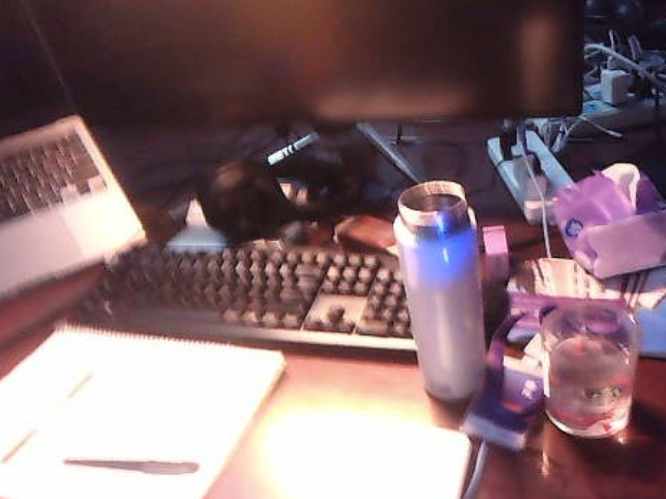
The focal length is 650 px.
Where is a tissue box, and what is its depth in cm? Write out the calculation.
Location: (617, 225)
Opposite edges: (609, 168), (629, 271)
Size in pixels = √((629 - 609)² + (271 - 168)²) = 105 px
Actual size ≈ 11.7 cm
Distance from the camera = focal length × actual size / size in pixels = 650 × 11.7 / 105 = 72.4 cm
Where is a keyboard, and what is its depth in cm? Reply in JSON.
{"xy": [254, 293], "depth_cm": 74.6}
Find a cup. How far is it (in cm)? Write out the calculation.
Location: (592, 336)
Opposite edges: (590, 300), (590, 436)
Size in pixels = 436 - 300 = 136 px
Actual size ≈ 11.5 cm
Distance from the camera = focal length × actual size / size in pixels = 650 × 11.5 / 136 = 55.0 cm
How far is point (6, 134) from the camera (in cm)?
90.7
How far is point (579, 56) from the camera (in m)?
0.70
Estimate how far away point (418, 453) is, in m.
0.56
